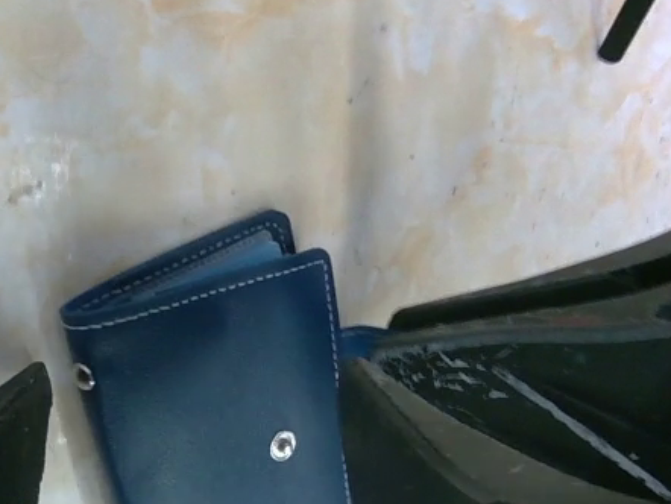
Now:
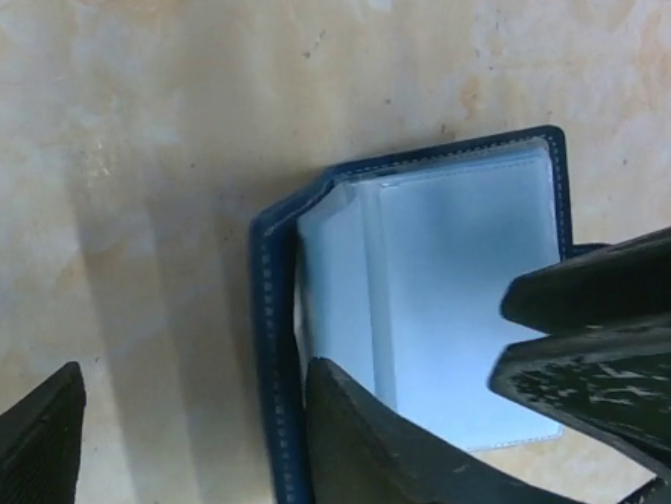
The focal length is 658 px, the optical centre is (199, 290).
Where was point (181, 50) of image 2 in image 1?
[240, 77]
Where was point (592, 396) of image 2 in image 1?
moved
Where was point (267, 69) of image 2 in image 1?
[314, 108]
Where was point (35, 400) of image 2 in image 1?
on the gripper
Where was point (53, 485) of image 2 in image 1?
on the gripper
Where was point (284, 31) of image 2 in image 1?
[334, 74]
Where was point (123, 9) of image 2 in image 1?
[194, 27]
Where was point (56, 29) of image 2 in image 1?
[130, 36]
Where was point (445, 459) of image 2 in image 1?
on the gripper
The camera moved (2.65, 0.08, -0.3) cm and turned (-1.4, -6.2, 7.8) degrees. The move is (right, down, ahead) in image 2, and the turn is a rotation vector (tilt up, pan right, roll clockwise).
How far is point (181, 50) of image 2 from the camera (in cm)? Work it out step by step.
In image 1: (240, 77)
Lens distortion: small
Without the rotation = (240, 77) rotated by (1.4, 6.2, -7.8) degrees = (282, 48)
Disparity in x = 282 - 181 = 101 px
Pixels from centre = 282 - 199 = 83 px
Depth = (focal length * move right - pixels from centre * move ahead) / disparity = (658 * 2.65 - 83 * (-0.3)) / 101 = (1743.7 - (-24.9)) / 101 = 1768.6 / 101 = 17.5 cm
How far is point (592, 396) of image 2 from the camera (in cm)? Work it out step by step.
In image 1: it moved, so can't triangulate
Estimated depth: about 13.9 cm
